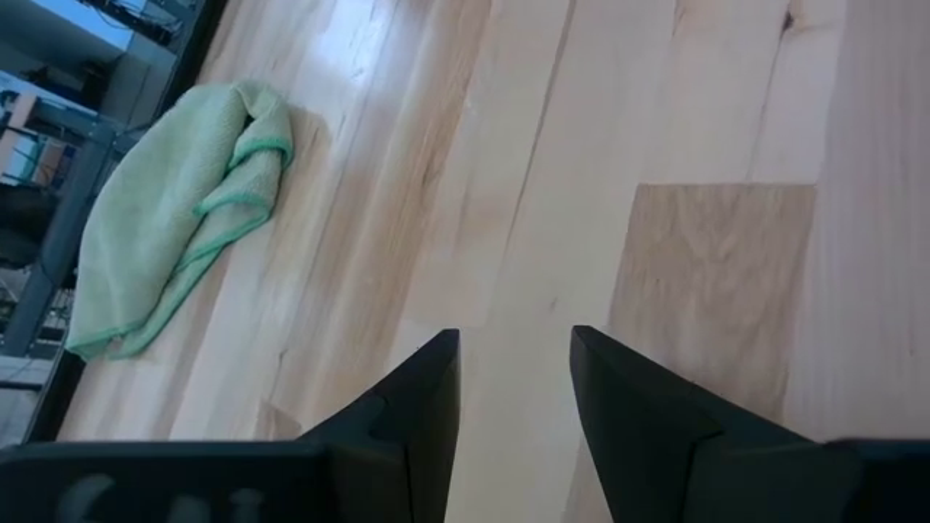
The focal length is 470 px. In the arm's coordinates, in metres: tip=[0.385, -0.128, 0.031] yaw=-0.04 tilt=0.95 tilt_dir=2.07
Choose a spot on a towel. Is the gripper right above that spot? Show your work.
Towel: at (189, 193)
Where the gripper would land: (580, 375)
Offset right in the image ≈ -0.257 m
Offset up in the image ≈ 0.147 m
Image right, in the arm's axes = (cos(yaw), sin(yaw)) = (cos(-0.04), sin(-0.04)) = (0.999, -0.040)
Image up, in the arm's axes = (-sin(yaw), cos(yaw)) = (0.040, 0.999)
Move = offset right · image right + offset up · image up = -0.257 · (0.999, -0.040) + 0.147 · (0.040, 0.999) = (-0.251, 0.157) m
Target = tip + move = (0.385, -0.128) + (-0.251, 0.157) = (0.134, 0.029) m
Distance to move = √((-0.251)² + 0.157²) = 0.296 m
Lined up (within 0.02 m)? 0.296 ≥ 0.02, so no
